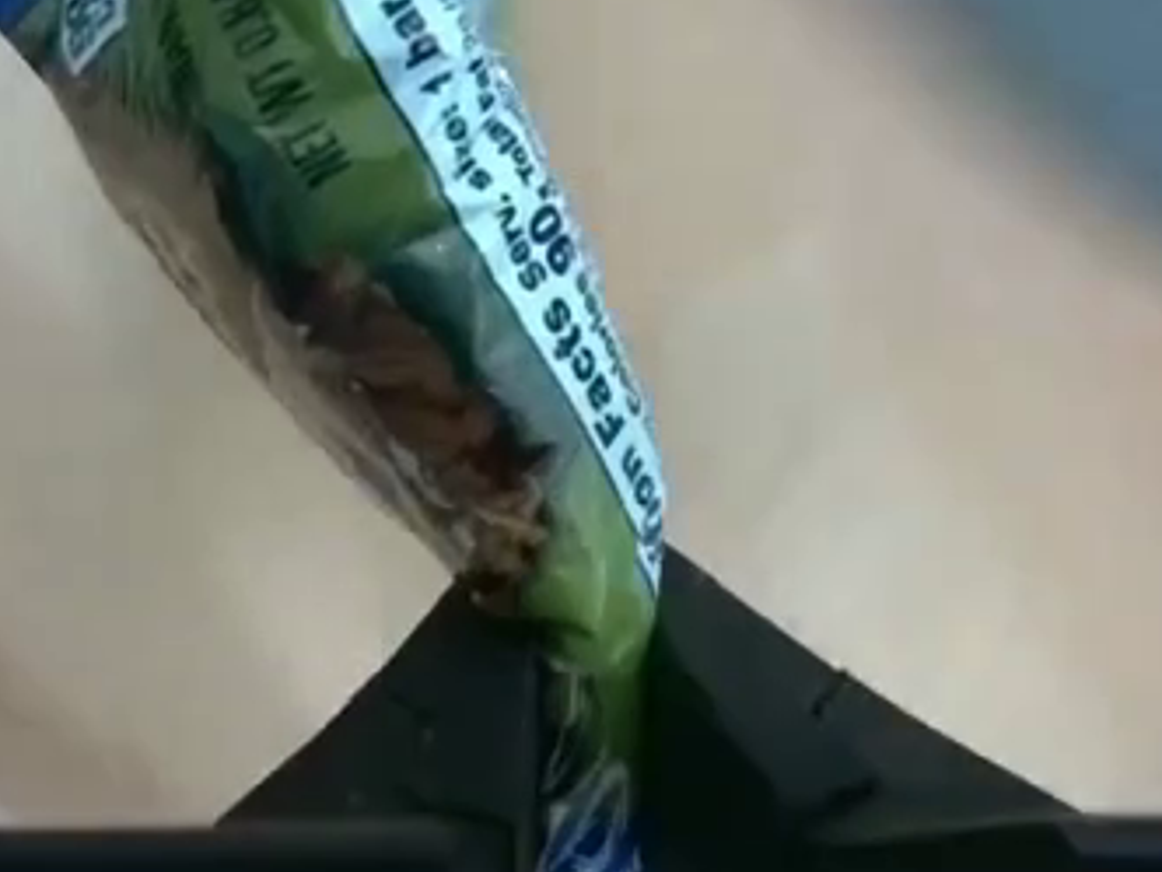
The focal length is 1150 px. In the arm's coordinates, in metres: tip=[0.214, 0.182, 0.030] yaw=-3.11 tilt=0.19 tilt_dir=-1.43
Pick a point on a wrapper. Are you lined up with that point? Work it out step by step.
Wrapper: pixel (250, 92)
Going straight down, the gripper lands at: (575, 480)
Gap right in the image ≈ -0.025 m
Gap up in the image ≈ 0.043 m
Image right, in the arm's axes = (cos(yaw), sin(yaw)) = (cos(-3.11), sin(-3.11)) = (-1.000, -0.032)
Image up, in the arm's axes = (-sin(yaw), cos(yaw)) = (0.032, -1.000)
Move = gap right · image right + gap up · image up = -0.025 · (-1.000, -0.032) + 0.043 · (0.032, -1.000) = (0.026, -0.042) m
Goal = tip + move = (0.214, 0.182) + (0.026, -0.042) = (0.240, 0.140) m
Distance to move = √(0.026² + (-0.042)²) = 0.049 m
Lined up (within 0.02 m)? 0.049 ≥ 0.02, so no
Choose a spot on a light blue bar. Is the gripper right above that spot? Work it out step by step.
Light blue bar: pixel (390, 302)
Going straight down, the gripper lands at: (575, 480)
Gap right in the image ≈ -0.016 m
Gap up in the image ≈ 0.031 m
Image right, in the arm's axes = (cos(yaw), sin(yaw)) = (cos(-3.11), sin(-3.11)) = (-1.000, -0.032)
Image up, in the arm's axes = (-sin(yaw), cos(yaw)) = (0.032, -1.000)
Move = gap right · image right + gap up · image up = -0.016 · (-1.000, -0.032) + 0.031 · (0.032, -1.000) = (0.017, -0.030) m
Goal = tip + move = (0.214, 0.182) + (0.017, -0.030) = (0.231, 0.152) m
Distance to move = √(0.017² + (-0.030)²) = 0.034 m
Lined up (within 0.02 m)? 0.034 ≥ 0.02, so no
